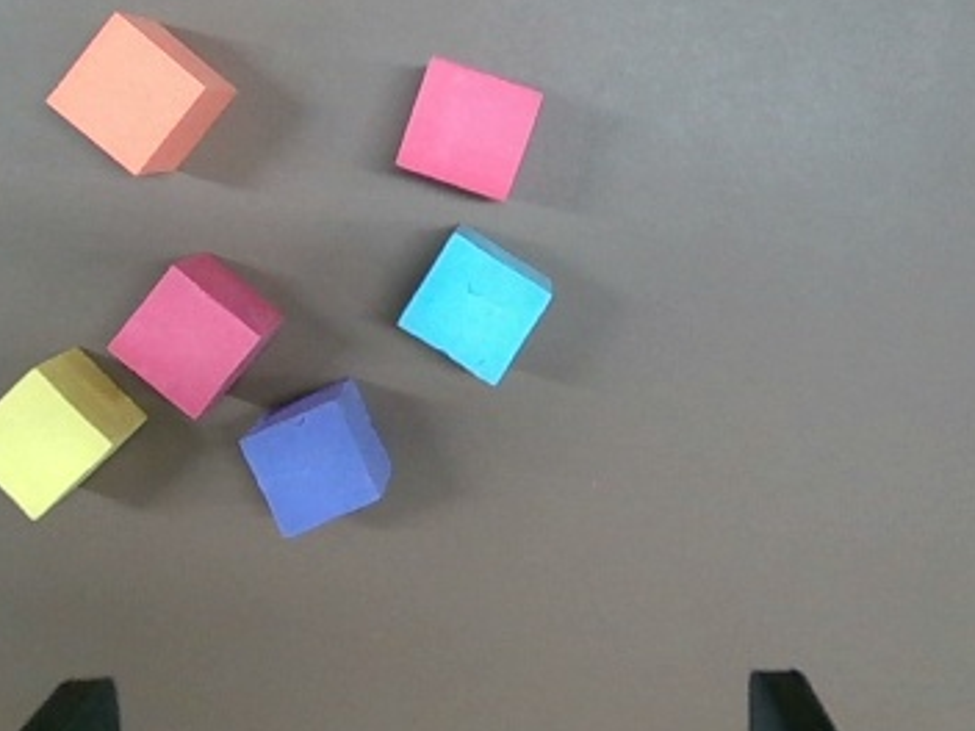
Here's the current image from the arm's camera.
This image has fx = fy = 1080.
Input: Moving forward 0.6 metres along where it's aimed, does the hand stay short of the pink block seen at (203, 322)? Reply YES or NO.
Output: NO.
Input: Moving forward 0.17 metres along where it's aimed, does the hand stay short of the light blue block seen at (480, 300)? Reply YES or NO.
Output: YES.
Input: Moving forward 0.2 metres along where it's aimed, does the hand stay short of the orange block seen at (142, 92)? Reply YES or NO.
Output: YES.
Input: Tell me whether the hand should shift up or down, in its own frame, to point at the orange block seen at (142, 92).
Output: Go up.
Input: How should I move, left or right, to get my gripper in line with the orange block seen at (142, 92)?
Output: Should be left.
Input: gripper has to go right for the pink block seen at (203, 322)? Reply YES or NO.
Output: NO.
